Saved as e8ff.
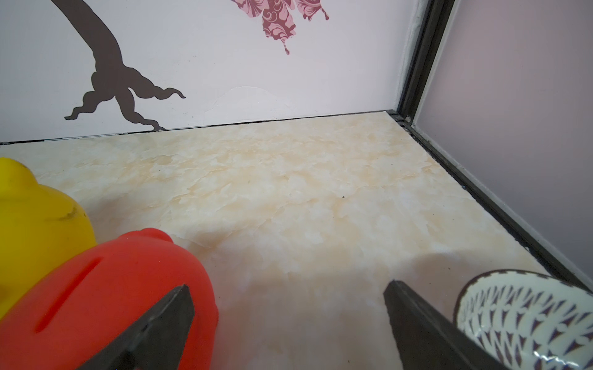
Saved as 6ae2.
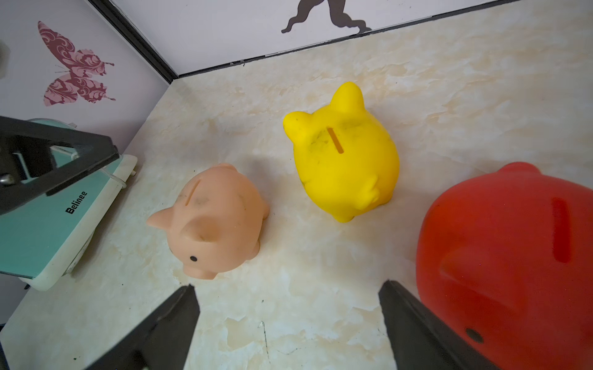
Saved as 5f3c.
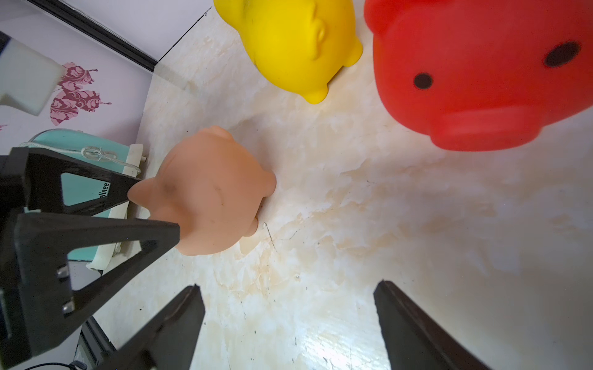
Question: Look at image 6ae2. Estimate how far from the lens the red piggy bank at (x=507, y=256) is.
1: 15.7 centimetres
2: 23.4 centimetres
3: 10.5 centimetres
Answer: 3

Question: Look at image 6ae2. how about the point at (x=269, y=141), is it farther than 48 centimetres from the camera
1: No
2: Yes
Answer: 1

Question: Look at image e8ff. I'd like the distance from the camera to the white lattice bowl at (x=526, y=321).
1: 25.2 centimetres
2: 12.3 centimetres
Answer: 2

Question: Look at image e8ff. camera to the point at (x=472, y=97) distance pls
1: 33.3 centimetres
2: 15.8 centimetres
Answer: 1

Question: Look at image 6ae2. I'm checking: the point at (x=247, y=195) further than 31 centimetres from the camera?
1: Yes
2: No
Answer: 2

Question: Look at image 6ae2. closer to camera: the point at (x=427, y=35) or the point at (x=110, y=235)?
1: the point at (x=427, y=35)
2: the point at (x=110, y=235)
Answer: 1

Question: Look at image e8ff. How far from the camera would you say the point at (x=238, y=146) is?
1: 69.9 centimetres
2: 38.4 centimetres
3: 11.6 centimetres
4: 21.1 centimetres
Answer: 2

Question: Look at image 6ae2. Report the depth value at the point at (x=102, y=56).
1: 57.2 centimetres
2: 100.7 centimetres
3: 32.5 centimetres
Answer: 1

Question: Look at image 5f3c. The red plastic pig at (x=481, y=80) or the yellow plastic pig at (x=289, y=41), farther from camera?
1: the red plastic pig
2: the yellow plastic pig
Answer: 2

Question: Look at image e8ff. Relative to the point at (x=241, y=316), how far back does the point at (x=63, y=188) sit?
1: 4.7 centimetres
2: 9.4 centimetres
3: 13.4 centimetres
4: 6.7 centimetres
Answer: 3

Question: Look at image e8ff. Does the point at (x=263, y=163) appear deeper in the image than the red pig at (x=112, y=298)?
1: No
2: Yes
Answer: 2

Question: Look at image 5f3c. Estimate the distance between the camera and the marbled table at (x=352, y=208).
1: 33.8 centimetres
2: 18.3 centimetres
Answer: 2

